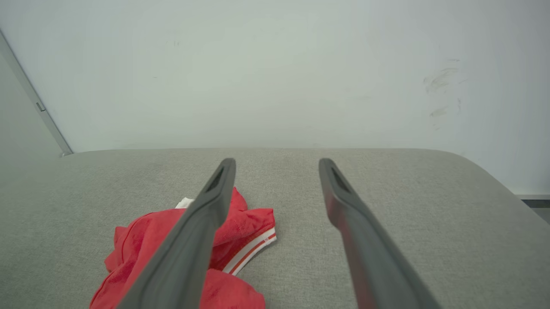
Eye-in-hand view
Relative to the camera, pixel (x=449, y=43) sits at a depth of 0.512 m.
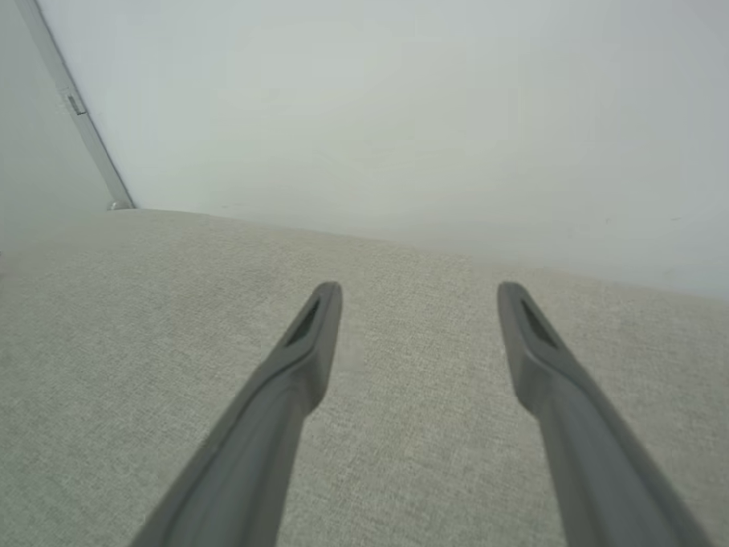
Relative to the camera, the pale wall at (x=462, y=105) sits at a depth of 0.460 m.
